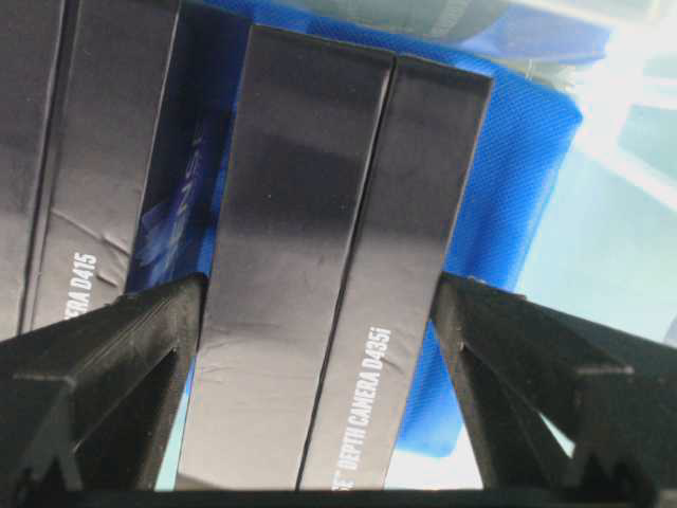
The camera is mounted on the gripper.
What's the distance to the spot at pixel <115, 393> from the camera position? (Unit: m) Format: JSON
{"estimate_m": 0.105}

How far is the spot at pixel <40, 96> from me, looking through this camera? (Unit: m) Format: JSON
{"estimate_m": 0.144}

Give me the range from the camera to the spot at pixel <365, 257>. (Unit: m) Format: JSON
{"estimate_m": 0.147}

Depth to the spot at pixel <553, 248>, please. (Unit: m) Format: JSON
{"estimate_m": 0.215}

How far is the spot at pixel <434, 252> from me, looking through this camera? (Unit: m) Format: JSON
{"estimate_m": 0.148}

Looking at this photo, what's the depth of the spot at pixel <603, 486>? (Unit: m) Format: JSON
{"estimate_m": 0.090}

What depth does the camera see the spot at pixel <351, 130> at? (Unit: m) Format: JSON
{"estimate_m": 0.137}

